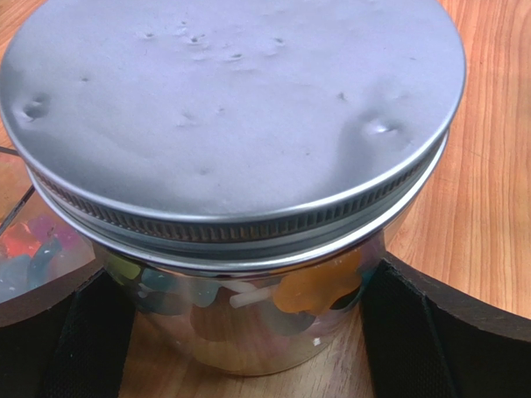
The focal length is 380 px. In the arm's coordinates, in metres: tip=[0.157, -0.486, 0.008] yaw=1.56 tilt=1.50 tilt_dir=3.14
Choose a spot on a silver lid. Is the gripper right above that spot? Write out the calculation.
Silver lid: pixel (226, 114)
Where the gripper would land: (249, 247)
Offset right in the image ≈ 0.002 m
Offset up in the image ≈ -0.028 m (measured parallel to the ground, though from here the point appears above the landing spot)
Image right, in the arm's axes = (cos(yaw), sin(yaw)) = (cos(1.56), sin(1.56)) = (0.011, 1.000)
Image up, in the arm's axes = (-sin(yaw), cos(yaw)) = (-1.000, 0.011)
Move = offset right × image right + offset up × image up = 0.002 × (0.011, 1.000) + (-0.028) × (-1.000, 0.011) = (0.028, 0.002) m
Goal = tip + move = (0.157, -0.486) + (0.028, 0.002) = (0.185, -0.484) m
Distance to move = √(0.028² + 0.002²) = 0.028 m
Lined up (within 0.02 m)? 0.028 ≥ 0.02, so no
